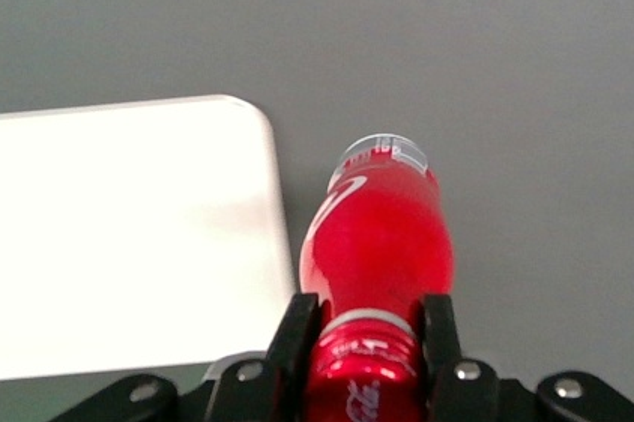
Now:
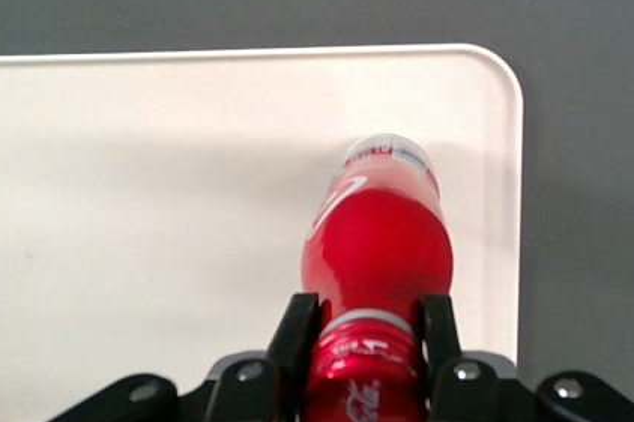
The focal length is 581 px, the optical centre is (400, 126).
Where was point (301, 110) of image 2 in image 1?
[143, 152]
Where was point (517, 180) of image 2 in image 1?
[278, 186]
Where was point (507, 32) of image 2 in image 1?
[259, 98]
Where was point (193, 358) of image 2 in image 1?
[90, 316]
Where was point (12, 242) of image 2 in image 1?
out of view
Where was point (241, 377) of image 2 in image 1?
on the gripper
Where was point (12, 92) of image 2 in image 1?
out of view
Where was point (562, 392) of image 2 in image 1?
on the gripper
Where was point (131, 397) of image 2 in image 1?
on the gripper
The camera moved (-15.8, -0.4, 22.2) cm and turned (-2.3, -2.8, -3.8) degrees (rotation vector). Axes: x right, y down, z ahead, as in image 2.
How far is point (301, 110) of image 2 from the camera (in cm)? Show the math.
Match in image 1: (143, 152)
Lens distortion: small
Without the rotation = (143, 152) rotated by (2.3, 2.8, 3.8) degrees = (176, 113)
Shift in x = 176 - 301 = -125 px
Pixels from centre = 176 - 400 = -224 px
Depth = (focal length * move right - pixels from centre * move ahead) / shift = (581 * (-15.8) - (-224) * 22.2) / (-125) = (-9179.8 - (-4972.8)) / (-125) = -4207 / (-125) = 33.7 cm
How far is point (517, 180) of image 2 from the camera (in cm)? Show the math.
Match in image 1: (278, 186)
Lens distortion: small
Without the rotation = (278, 186) rotated by (2.3, 2.8, 3.8) degrees = (305, 155)
Shift in x = 305 - 517 = -212 px
Pixels from centre = 305 - 400 = -95 px
Depth = (focal length * move right - pixels from centre * move ahead) / shift = (581 * (-15.8) - (-95) * 22.2) / (-212) = (-9179.8 - (-2109)) / (-212) = -7070.8 / (-212) = 33.4 cm
